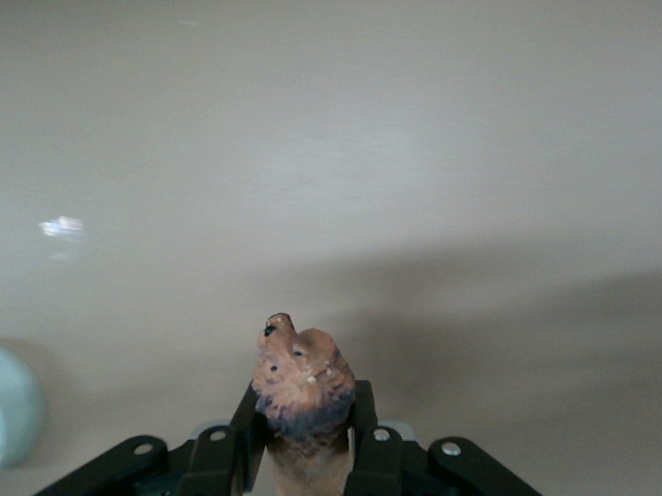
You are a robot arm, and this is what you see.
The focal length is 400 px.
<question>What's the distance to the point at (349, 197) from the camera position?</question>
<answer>Looks like 29 cm.</answer>
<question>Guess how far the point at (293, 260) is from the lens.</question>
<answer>It's about 30 cm away.</answer>
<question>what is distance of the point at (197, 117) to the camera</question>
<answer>Around 30 cm.</answer>
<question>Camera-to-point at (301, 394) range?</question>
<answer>Roughly 12 cm from the viewpoint.</answer>
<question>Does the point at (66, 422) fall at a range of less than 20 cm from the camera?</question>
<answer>no</answer>
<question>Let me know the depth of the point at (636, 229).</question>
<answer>The point at (636, 229) sits about 28 cm away.</answer>
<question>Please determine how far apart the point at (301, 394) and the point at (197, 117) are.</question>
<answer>I'd say 24 cm.</answer>
